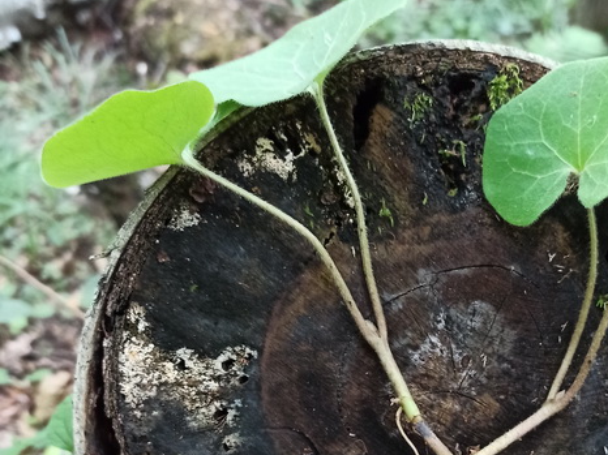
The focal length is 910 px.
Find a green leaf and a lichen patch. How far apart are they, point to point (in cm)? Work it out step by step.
Green leaf: pixel (302, 52), depth: about 27.3 cm
Lichen patch: pixel (182, 377), depth: about 28.3 cm
Gap across the image: about 10.5 cm
Depth gap = 28.3 - 27.3 = 1.0 cm
Total distance = sqrt(gap across the image^2 + depth gap^2) = sqrt(10.5^2 + 1.0^2) = 10.5 cm
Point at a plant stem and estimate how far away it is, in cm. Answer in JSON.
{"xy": [585, 365], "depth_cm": 29.6}
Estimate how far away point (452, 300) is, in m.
0.300
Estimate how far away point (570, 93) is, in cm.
27.4
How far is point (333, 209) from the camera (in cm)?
29.1
